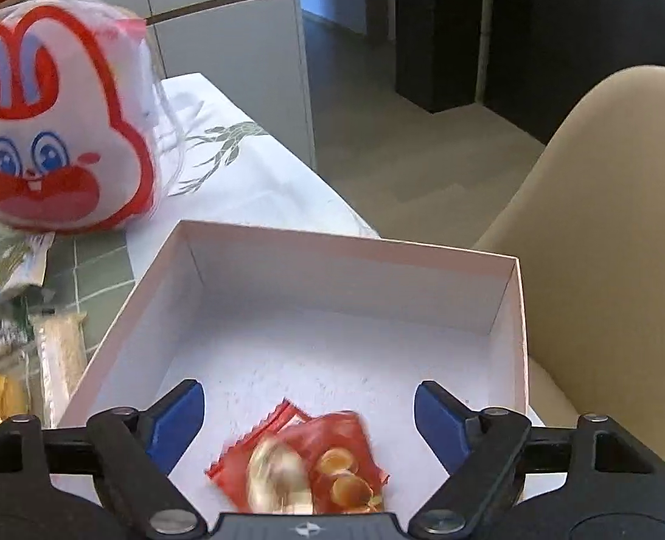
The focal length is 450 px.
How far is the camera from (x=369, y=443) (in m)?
0.213

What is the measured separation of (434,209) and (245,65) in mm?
814

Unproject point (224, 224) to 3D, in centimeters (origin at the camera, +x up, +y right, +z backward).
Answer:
(2.6, -6.1, -25.1)

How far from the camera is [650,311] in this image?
397mm

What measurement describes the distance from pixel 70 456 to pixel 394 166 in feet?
5.900

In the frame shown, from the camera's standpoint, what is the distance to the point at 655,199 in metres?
0.384

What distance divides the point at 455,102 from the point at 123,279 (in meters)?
2.173

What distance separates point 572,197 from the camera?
479 millimetres

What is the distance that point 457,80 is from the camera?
81.45 inches

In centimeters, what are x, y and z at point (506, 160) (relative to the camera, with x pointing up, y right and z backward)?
(47.2, 75.1, -181.7)

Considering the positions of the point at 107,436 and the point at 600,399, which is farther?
the point at 600,399

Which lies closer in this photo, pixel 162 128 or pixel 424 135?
pixel 162 128

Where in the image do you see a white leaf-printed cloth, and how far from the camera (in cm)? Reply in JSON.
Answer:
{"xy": [235, 162], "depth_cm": 40.9}

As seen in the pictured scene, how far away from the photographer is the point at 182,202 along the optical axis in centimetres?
37.9

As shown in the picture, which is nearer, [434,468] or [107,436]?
[107,436]

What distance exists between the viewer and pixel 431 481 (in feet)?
0.684

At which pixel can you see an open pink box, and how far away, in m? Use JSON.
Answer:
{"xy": [509, 308], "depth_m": 0.223}

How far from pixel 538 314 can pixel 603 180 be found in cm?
18.8

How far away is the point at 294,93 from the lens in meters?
1.389
